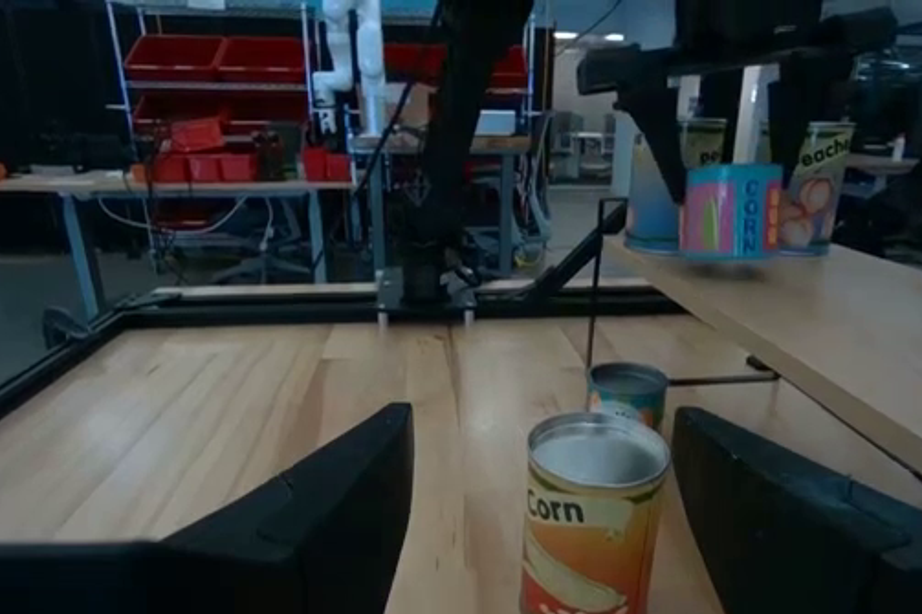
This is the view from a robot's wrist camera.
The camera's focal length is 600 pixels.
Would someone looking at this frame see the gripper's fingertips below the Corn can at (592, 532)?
No
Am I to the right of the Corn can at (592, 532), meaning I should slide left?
No
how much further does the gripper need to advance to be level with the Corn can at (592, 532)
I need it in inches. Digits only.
5
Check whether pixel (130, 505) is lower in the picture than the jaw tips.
Yes
